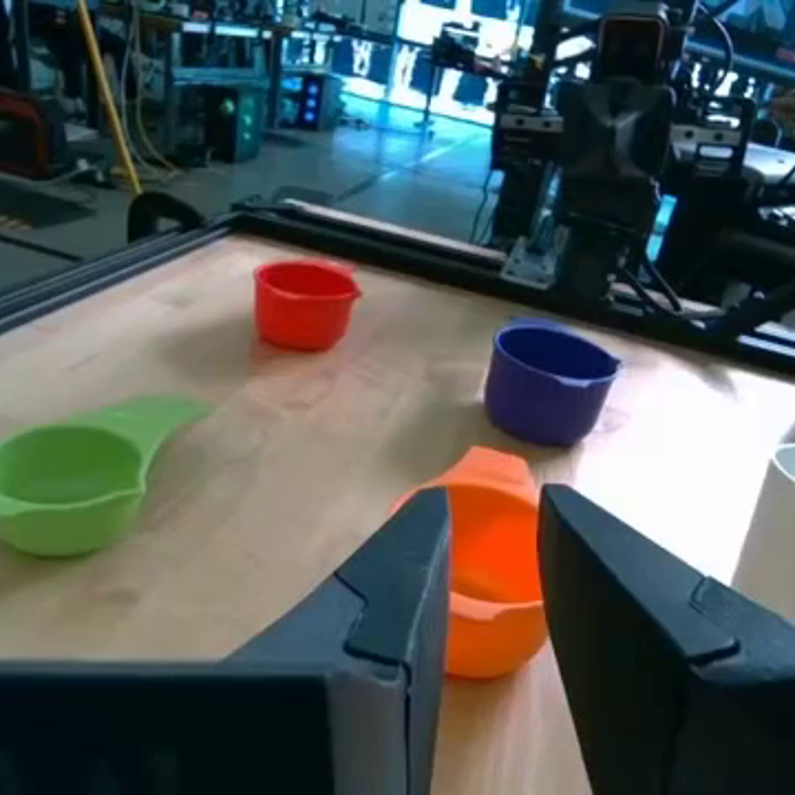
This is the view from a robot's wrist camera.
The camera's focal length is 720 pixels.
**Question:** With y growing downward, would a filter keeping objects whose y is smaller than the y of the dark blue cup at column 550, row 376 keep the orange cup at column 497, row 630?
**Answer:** No

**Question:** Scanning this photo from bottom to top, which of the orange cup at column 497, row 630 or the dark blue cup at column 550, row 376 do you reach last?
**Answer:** The dark blue cup

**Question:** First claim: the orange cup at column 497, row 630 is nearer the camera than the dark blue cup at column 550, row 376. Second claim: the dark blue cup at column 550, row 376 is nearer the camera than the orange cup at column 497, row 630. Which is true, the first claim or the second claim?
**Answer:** The first claim

